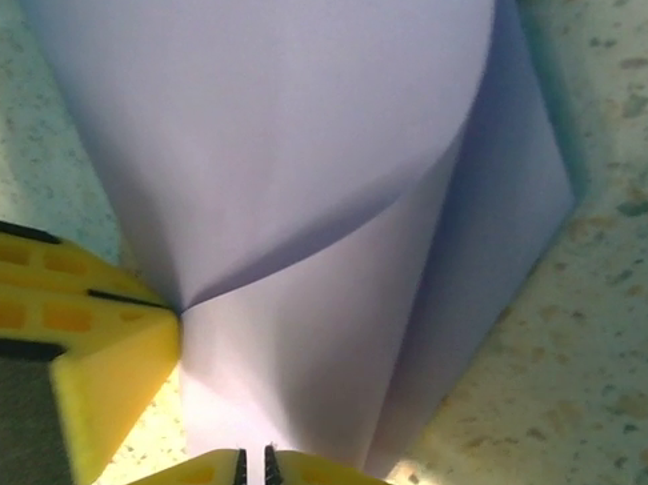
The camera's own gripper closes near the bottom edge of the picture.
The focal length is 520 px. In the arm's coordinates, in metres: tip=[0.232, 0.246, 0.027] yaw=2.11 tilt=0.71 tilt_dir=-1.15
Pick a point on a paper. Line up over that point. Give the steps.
Paper: at (271, 105)
Where the gripper would land: (313, 427)
Error right in the picture ≈ -0.012 m
Error up in the picture ≈ 0.061 m
Picture right, in the arm's axes = (cos(yaw), sin(yaw)) = (cos(2.11), sin(2.11)) = (-0.513, 0.858)
Picture up, in the arm's axes = (-sin(yaw), cos(yaw)) = (-0.858, -0.513)
Move = error right * picture right + error up * picture up = -0.012 * (-0.513, 0.858) + 0.061 * (-0.858, -0.513) = (-0.046, -0.042) m
New position = tip + move = (0.232, 0.246) + (-0.046, -0.042) = (0.186, 0.204) m
Length of the move = sqrt((-0.046)^2 + (-0.042)^2) = 0.062 m
Lined up to begin with (within 0.02 m)? 0.062 >= 0.02, so no
